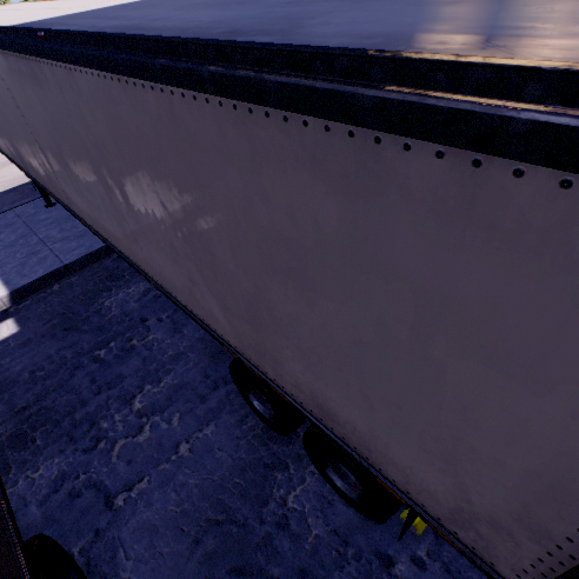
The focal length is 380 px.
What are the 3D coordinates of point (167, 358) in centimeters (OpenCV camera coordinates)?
(-190, 108, 574)

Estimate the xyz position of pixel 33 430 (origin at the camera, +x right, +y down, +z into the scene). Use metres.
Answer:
(-3.52, 1.94, 4.98)

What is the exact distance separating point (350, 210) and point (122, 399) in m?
4.83

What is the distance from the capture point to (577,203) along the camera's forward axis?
1.04 meters

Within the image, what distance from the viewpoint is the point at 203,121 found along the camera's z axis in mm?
2150

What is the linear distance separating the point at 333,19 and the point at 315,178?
0.95 metres

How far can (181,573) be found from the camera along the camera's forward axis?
3547 millimetres

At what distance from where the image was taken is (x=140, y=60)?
228cm

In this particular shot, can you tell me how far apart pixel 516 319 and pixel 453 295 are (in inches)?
8.9

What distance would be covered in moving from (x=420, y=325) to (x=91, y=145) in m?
3.80

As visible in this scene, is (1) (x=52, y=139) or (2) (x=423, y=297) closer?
(2) (x=423, y=297)

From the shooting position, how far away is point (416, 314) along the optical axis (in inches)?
66.8

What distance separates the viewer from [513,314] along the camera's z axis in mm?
1344

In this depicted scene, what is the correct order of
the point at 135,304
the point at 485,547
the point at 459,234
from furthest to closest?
the point at 135,304 > the point at 485,547 > the point at 459,234

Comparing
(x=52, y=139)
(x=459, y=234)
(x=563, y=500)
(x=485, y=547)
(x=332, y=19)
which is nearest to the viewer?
(x=459, y=234)

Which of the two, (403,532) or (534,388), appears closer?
(534,388)

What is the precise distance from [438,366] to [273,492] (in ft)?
10.1

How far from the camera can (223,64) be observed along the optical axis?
6.03ft

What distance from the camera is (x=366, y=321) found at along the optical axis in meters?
1.99

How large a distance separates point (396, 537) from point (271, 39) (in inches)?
165

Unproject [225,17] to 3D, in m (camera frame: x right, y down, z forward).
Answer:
(-0.44, -1.84, 2.63)

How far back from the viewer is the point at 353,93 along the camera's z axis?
4.42 ft

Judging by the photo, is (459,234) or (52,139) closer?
(459,234)
